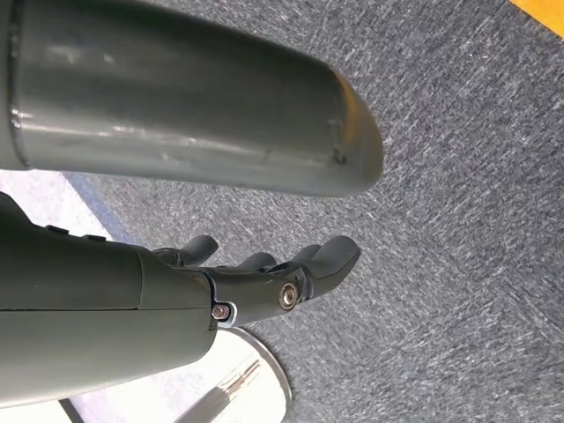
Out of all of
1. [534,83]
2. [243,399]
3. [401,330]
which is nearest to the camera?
[534,83]

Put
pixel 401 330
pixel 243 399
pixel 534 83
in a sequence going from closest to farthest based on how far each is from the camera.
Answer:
1. pixel 534 83
2. pixel 401 330
3. pixel 243 399

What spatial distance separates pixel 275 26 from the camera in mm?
651

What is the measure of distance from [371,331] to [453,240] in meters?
0.25

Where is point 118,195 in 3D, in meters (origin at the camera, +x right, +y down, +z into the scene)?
(-0.487, -0.048, 1.093)

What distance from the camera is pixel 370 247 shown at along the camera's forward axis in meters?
0.69

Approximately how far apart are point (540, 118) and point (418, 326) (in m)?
0.38

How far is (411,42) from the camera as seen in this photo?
0.55 m

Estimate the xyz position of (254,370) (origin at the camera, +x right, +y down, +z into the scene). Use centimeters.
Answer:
(-7.1, 40.0, 94.3)

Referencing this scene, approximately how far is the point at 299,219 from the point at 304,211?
0.02m

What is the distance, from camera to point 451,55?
527 mm

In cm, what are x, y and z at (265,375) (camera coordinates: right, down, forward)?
(-4.1, 40.4, 92.3)

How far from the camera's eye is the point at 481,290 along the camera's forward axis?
0.61 metres

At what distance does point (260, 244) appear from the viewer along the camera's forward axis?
0.83 meters

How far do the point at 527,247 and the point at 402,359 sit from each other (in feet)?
1.02

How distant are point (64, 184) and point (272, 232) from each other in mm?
894

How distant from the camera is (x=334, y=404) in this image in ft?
2.82

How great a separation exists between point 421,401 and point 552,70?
1.927 feet

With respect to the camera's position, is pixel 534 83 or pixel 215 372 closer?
pixel 534 83

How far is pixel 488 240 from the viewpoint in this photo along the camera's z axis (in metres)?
0.58

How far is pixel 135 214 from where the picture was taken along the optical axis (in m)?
1.07

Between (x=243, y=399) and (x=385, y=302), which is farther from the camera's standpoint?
(x=243, y=399)

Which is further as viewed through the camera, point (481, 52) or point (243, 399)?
point (243, 399)
